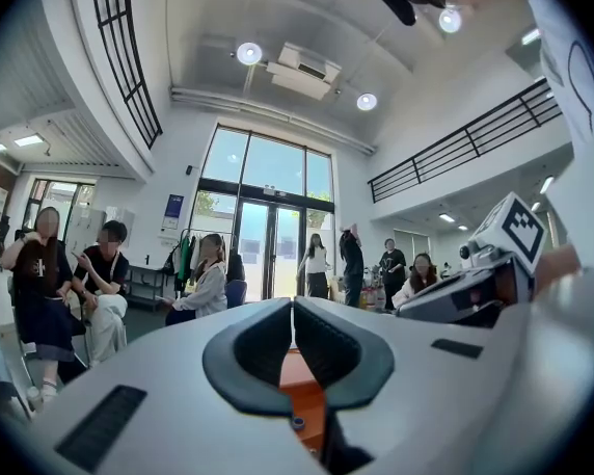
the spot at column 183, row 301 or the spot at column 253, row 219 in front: the spot at column 183, row 301
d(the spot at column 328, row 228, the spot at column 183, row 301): 8.4 feet
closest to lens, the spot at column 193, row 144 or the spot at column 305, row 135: the spot at column 193, row 144
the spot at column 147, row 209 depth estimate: 5.6 feet
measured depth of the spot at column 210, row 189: 7.3 feet
